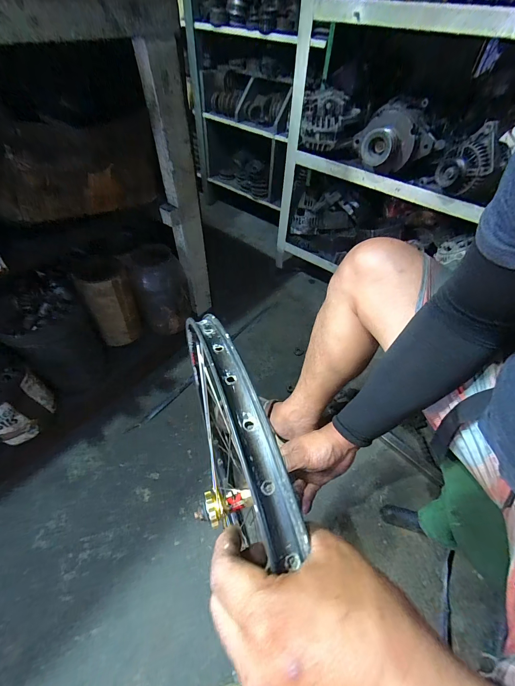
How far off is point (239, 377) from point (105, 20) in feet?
1.92

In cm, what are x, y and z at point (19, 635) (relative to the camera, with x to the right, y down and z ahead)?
(-44.0, 54.1, 54.7)

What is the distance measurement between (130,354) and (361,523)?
758mm

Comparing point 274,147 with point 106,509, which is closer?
point 106,509

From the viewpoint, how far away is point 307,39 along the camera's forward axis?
0.75m

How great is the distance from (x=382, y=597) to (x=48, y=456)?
835mm

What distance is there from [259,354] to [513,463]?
740mm

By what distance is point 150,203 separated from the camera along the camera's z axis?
0.72m

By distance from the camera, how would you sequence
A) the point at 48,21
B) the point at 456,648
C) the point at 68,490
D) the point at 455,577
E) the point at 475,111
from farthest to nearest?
the point at 475,111, the point at 68,490, the point at 455,577, the point at 456,648, the point at 48,21

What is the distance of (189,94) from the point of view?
1.29 meters

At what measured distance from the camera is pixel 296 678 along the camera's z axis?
13.7cm

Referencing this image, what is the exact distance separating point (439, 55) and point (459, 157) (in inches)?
17.88

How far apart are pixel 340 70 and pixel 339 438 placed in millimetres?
1062

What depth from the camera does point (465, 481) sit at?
459mm

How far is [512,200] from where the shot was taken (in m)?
0.25

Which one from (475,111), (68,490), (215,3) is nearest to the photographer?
(68,490)

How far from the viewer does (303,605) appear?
153mm

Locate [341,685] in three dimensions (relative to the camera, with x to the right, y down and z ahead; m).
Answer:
(0.038, 0.156, 0.134)

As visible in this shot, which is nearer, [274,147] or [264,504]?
[264,504]

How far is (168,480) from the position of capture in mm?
733

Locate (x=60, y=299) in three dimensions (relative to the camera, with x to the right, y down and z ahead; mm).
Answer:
(-447, -100, 671)

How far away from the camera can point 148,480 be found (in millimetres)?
730

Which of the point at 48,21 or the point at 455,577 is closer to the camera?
the point at 48,21
